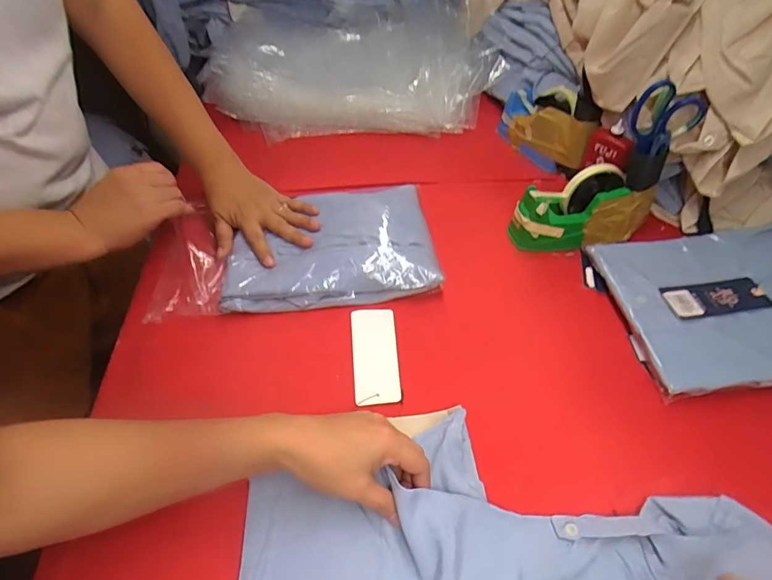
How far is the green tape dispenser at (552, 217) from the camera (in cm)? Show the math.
Edge pixels: (510, 222), (654, 196)
Real size ≈ 19.5 cm
Size in pixels = √((654 − 510)² + (222 − 196)²) = 146 px
Focal length ≈ 440 px
Distance = focal length × real size ÷ size in pixels = 440 × 19.5 ÷ 146 = 58.8 cm
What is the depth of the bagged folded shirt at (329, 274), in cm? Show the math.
Edge pixels: (148, 304), (444, 275)
Real size ≈ 39.5 cm
Size in pixels = √((444 − 148)² + (304 − 275)²) = 297 px
Distance = focal length × real size ÷ size in pixels = 440 × 39.5 ÷ 297 = 58.5 cm
